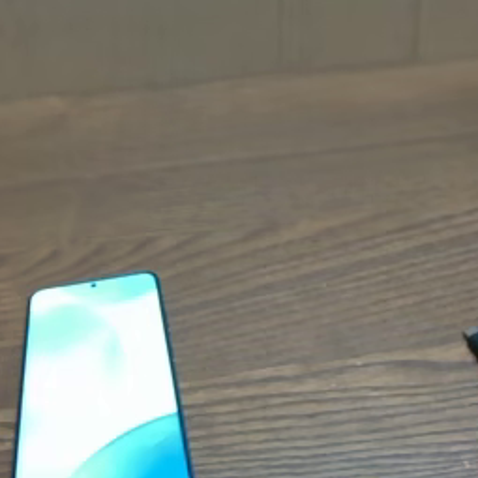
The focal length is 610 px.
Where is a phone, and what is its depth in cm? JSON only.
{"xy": [100, 432], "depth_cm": 27.0}
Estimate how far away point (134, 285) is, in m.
0.352
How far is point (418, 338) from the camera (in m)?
0.320
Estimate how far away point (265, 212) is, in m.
0.425
